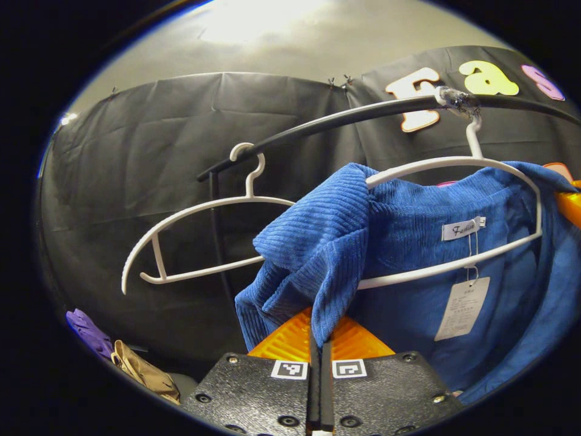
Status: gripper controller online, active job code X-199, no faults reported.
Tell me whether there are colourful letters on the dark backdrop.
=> Yes, there are.
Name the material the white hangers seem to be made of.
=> The white hangers seem to be made of plastic.
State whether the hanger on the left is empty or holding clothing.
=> The hanger on the left is empty.
Looking at this photo, would you say the black rail near <320, 124> is nearer to the camera than the blue corduroy garment near <417, 242>?
=> No.
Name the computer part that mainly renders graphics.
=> The GPU, or graphics card
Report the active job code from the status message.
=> The active job code is X-199.
